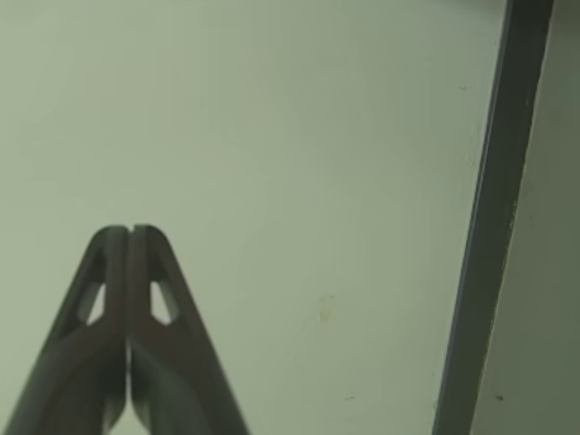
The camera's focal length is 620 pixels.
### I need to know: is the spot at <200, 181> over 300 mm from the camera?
yes

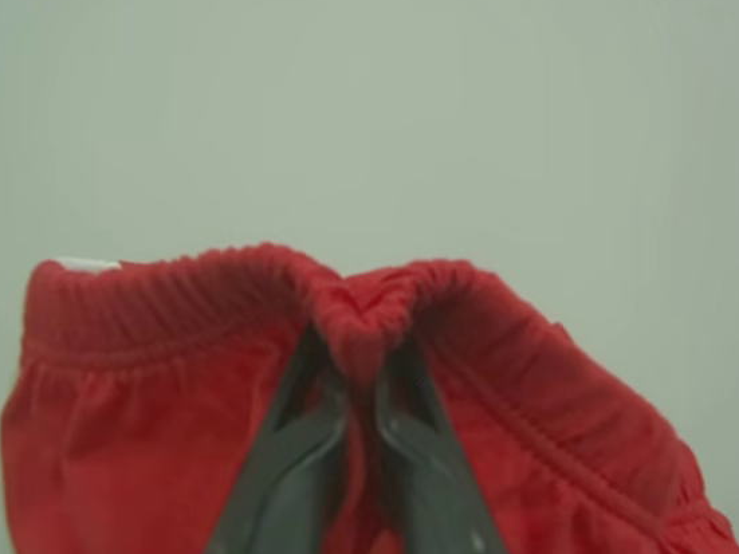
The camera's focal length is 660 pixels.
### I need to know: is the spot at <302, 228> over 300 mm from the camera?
yes

